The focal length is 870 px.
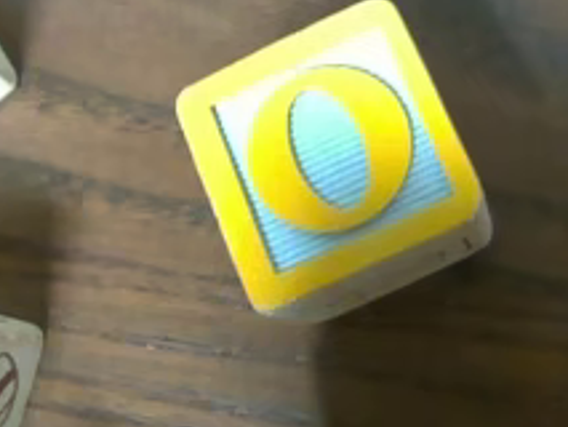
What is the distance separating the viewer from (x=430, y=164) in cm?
9.8

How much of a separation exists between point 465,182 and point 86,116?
7.2 cm

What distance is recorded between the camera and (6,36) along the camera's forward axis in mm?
152

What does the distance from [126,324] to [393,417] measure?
0.044 metres

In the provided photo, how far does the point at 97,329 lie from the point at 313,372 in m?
0.035

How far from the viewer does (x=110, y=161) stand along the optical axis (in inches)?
5.61

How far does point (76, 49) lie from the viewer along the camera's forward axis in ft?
0.484

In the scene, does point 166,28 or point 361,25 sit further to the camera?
point 166,28

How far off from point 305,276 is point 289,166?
13 millimetres

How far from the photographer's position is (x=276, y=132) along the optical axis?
0.339ft

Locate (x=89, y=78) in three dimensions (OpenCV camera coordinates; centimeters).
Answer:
(-3.2, -2.2, 14.6)

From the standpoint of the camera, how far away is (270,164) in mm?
103

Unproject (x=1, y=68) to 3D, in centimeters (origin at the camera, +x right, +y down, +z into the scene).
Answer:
(-4.6, -2.4, 14.6)

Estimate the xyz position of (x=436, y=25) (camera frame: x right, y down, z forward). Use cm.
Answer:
(2.4, -2.9, 13.1)

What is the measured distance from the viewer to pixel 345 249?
0.099 metres

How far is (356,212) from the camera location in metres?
0.099

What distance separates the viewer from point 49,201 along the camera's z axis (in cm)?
14.4

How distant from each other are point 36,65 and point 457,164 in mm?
82

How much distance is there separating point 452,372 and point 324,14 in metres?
0.059
